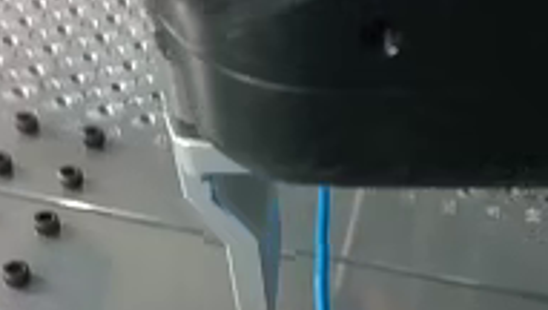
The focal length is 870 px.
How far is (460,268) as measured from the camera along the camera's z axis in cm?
37.2

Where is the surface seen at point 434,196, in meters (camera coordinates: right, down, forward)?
(0.076, 0.019, 0.408)

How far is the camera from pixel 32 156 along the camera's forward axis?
1.307 feet

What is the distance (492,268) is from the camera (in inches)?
14.74

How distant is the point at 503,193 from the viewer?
417 mm

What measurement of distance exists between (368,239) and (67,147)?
0.14 meters

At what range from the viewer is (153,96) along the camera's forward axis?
445 mm

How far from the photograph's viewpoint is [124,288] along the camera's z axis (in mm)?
341

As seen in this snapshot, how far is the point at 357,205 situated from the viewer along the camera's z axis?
1.302 feet

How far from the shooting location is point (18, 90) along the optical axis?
436mm

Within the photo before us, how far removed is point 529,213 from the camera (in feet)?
1.34

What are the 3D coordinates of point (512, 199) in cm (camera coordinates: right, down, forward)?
(11.5, 2.1, 41.4)

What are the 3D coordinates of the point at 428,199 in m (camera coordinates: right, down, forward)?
(0.073, 0.021, 0.406)

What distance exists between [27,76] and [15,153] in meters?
0.06
